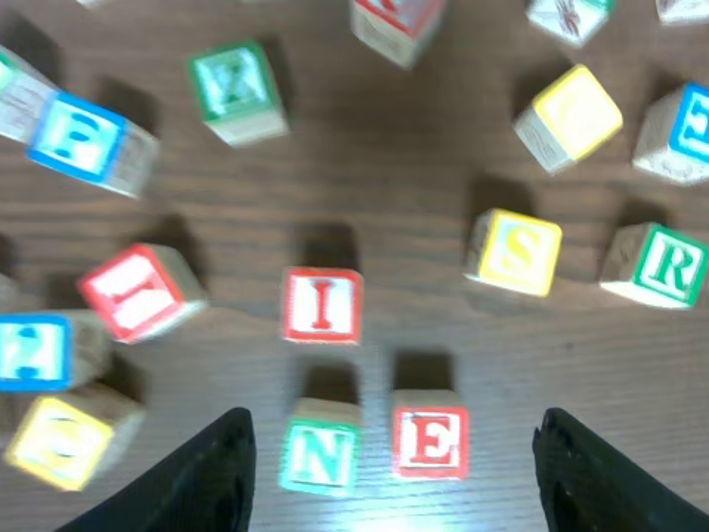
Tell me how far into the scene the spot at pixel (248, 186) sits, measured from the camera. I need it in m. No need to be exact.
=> 0.23 m
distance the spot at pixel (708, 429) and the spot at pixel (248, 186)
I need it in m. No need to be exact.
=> 0.25 m
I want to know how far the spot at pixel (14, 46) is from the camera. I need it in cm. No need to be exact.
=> 23 cm
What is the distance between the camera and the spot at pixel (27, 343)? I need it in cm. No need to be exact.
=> 20 cm
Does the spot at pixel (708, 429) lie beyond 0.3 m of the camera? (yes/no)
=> No
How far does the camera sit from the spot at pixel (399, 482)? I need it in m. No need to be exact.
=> 0.23 m
